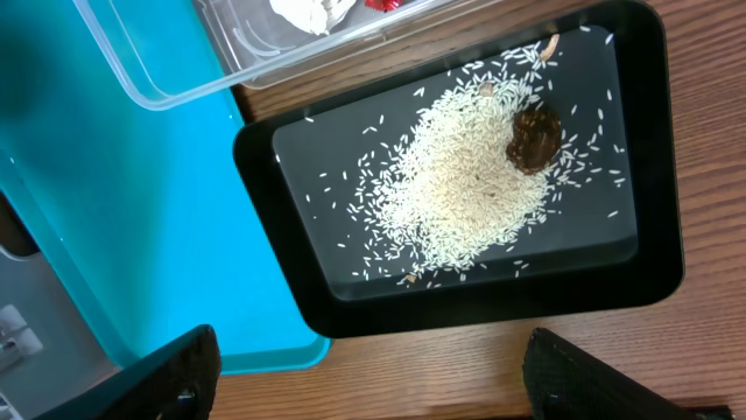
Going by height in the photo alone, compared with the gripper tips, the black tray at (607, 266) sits higher.
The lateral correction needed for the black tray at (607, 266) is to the right.
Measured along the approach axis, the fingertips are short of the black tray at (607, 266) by 16.5 cm.
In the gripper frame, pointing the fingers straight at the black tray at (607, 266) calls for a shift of 17.6 cm to the right and 8.4 cm down.
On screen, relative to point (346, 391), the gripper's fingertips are higher.
